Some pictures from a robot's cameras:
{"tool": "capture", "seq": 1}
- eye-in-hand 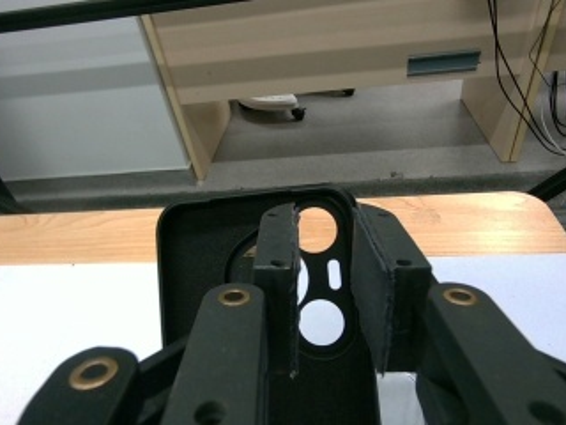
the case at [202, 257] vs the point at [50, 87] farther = the point at [50, 87]
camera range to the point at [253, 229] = 0.15 m
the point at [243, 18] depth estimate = 1.16 m
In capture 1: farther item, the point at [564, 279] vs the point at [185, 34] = the point at [185, 34]
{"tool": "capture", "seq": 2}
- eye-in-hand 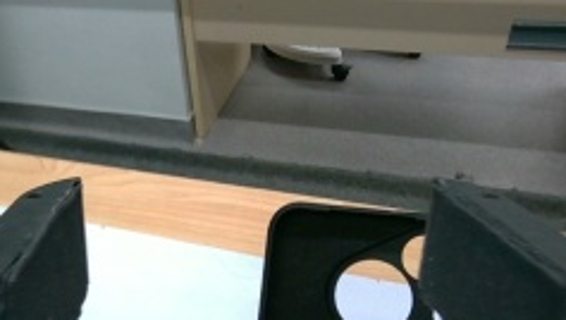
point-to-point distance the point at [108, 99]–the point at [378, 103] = 0.89 m
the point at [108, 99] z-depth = 1.60 m
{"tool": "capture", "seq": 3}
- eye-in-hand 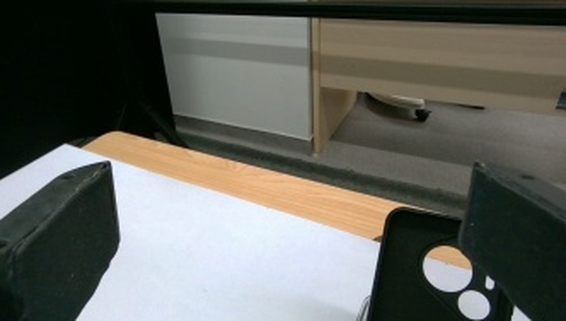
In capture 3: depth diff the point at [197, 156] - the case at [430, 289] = 0.35 m
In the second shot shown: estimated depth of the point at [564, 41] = 1.27 m
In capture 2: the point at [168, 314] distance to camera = 0.31 m
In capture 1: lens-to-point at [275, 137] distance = 1.77 m
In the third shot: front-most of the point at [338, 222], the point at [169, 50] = the point at [338, 222]
